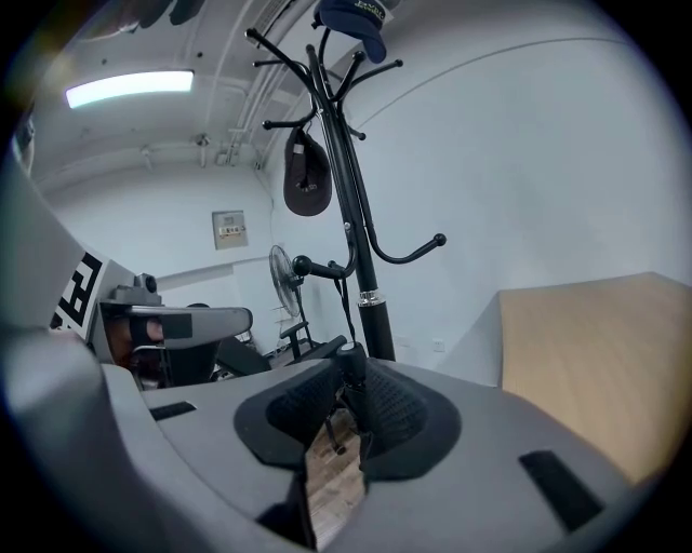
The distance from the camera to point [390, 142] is 1040 mm.
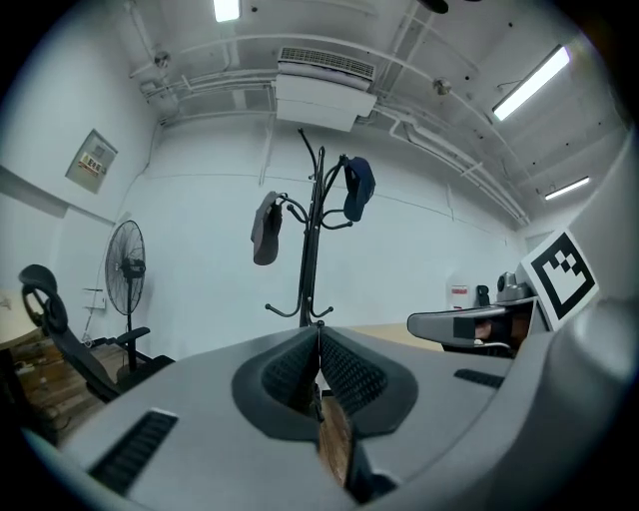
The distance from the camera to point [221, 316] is 1272 mm.
